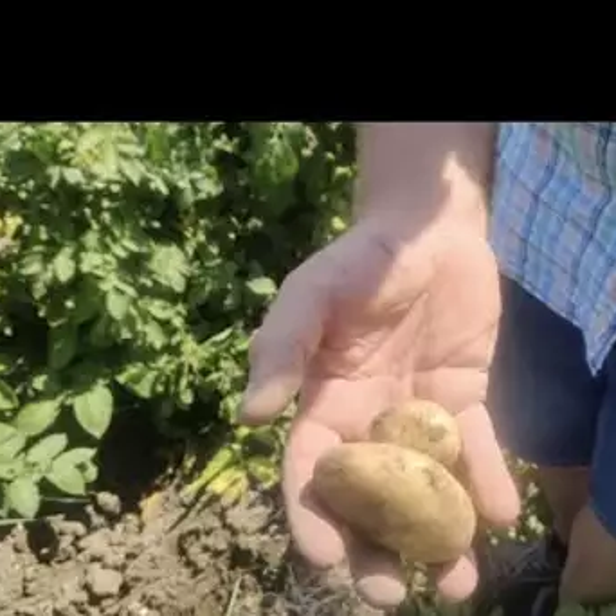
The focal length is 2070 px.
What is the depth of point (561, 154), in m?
0.934
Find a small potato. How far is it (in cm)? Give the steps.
Pixel: (397, 499)
Endpoints: (319, 460), (472, 539)
Size in pixels = sqrt((472 - 319)^2 + (539 - 460)^2) = 172 px
Real size: about 7.7 cm
Distance = focal length * real size / size in pixels = 2070 * 7.7 / 172 = 92.7 cm
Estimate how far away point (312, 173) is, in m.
1.318
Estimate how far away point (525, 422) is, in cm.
111.0
